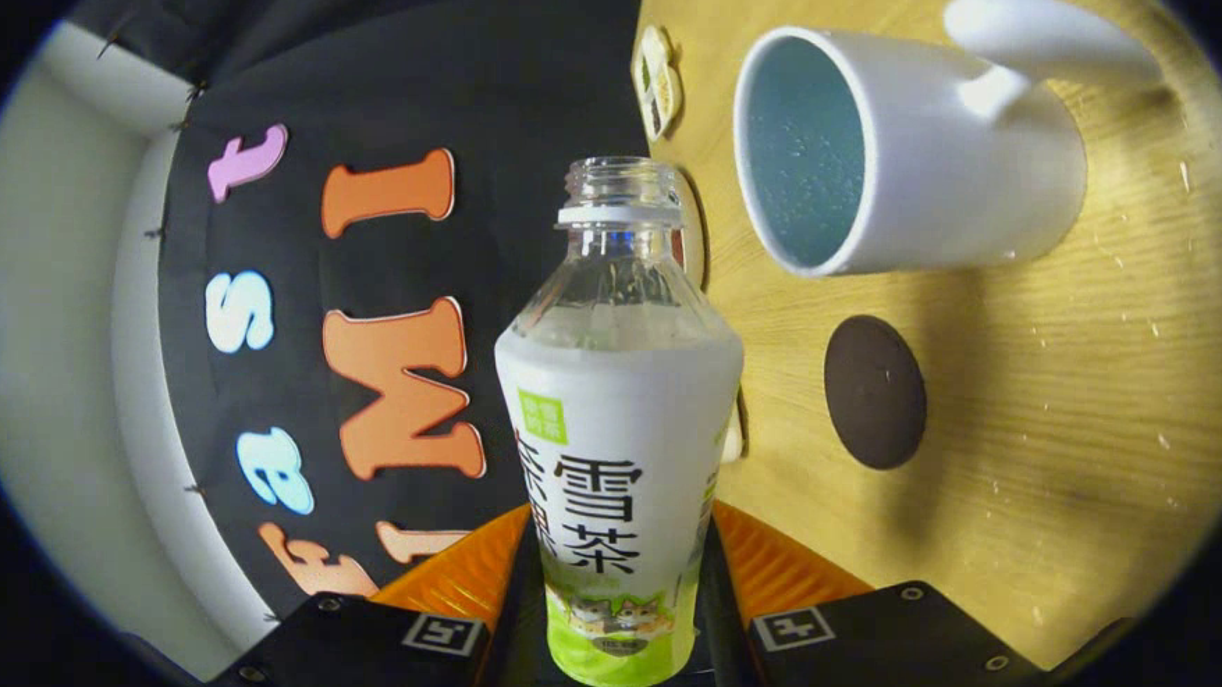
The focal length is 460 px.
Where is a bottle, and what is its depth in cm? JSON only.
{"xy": [617, 348], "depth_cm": 8.7}
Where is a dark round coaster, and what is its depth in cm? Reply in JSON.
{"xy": [870, 366], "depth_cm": 21.5}
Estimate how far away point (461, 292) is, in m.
0.741
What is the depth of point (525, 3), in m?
0.779
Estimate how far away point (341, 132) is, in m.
0.768
